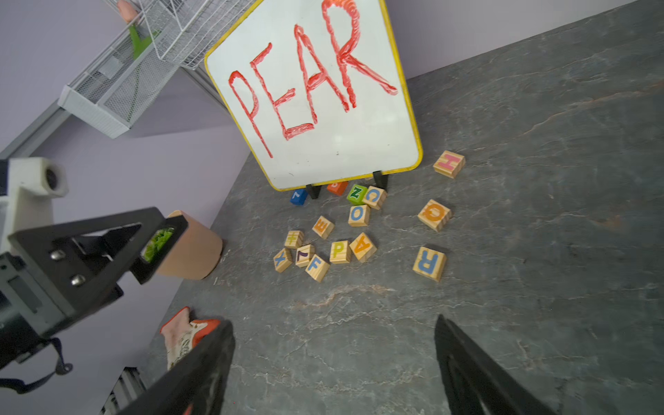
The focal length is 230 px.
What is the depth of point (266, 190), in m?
0.596
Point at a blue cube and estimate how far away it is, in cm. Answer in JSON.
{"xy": [298, 197], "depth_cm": 47.9}
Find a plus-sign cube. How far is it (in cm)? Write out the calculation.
Position in the image: (448, 166)
Edges: (438, 159), (461, 168)
Apparent span = sqrt((461 - 438)**2 + (168 - 159)**2) = 25 px
Physical span ~ 3.3 cm
Depth = focal length * physical span / apparent span = 230 * 3.3 / 25 = 30.4 cm
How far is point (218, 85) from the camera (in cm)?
43.4
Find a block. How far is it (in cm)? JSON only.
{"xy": [430, 261], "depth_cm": 27.8}
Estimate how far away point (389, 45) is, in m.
0.276
